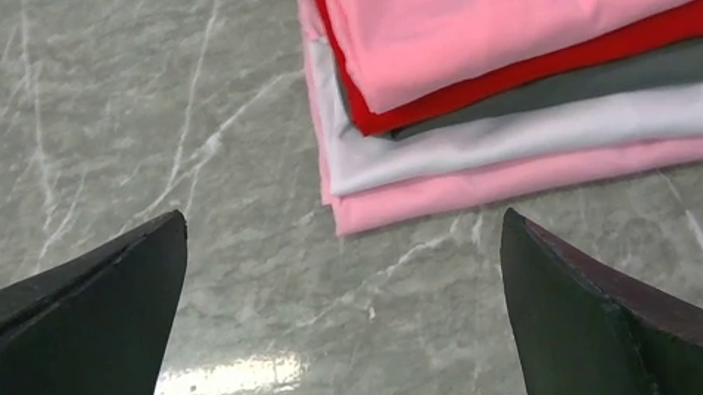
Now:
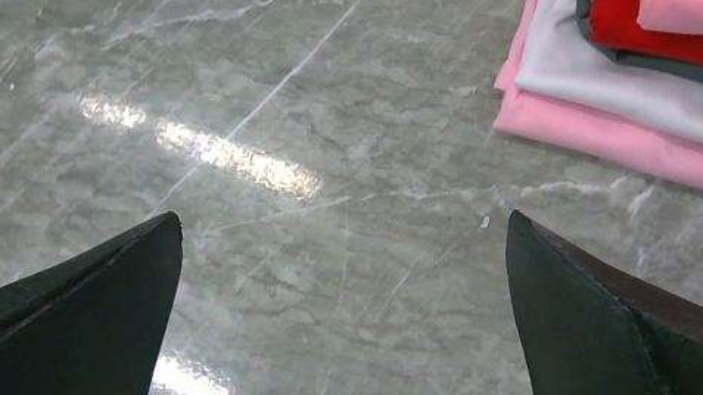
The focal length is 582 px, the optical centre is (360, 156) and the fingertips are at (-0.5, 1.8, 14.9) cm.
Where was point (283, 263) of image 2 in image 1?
out of view
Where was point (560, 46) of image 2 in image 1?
[351, 149]
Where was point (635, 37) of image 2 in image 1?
[387, 119]
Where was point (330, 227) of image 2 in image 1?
[251, 389]
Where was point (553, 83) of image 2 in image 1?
[360, 179]
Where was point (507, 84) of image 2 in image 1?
[329, 198]
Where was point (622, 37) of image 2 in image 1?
[380, 123]
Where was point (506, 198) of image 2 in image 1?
[378, 284]
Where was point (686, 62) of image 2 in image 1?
[436, 116]
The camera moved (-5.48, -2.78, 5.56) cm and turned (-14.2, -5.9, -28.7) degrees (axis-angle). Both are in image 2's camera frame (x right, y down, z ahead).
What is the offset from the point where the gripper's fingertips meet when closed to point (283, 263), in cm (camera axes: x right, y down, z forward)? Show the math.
Match in image 1: out of view, so can't triangulate
Estimated depth ~ 35.0 cm
Right of the camera = (x - centre x) * depth / focal length = (283 - 360) * 35.0 / 582 = -4.6 cm
Down from the camera = (y - centre y) * depth / focal length = (263 - 156) * 35.0 / 582 = 6.4 cm
Offset = (right, down, depth) - fingertips = (-4.6, 6.4, 35.0) - (-0.5, 1.8, 14.9) = (-4.1, 4.6, 20.1) cm
If I closed now, would that point be between the fingertips? no
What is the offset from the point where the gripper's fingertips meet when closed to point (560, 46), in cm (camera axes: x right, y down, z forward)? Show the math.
Match in image 1: (351, 149)
Lens distortion: small
Without the rotation = (351, 149) rotated by (14.2, 5.9, 28.7) degrees = (451, 19)
Parallax in x = 451 - 560 = -109 px
Pixels from centre = 451 - 360 = 91 px
Depth = (focal length * move right - pixels from centre * move ahead) / parallax = (582 * (-5.48) - 91 * 5.56) / (-109) = (-3189.36 - 505.96) / (-109) = -3695.32 / (-109) = 33.9 cm
Right of the camera = (x - centre x) * depth / focal length = (560 - 360) * 33.9 / 582 = 11.6 cm
Down from the camera = (y - centre y) * depth / focal length = (46 - 156) * 33.9 / 582 = -6.4 cm
Offset = (right, down, depth) - fingertips = (11.6, -6.4, 33.9) - (-0.5, 1.8, 14.9) = (12.1, -8.2, 19.0) cm
If I closed now, would that point be between the fingertips? no
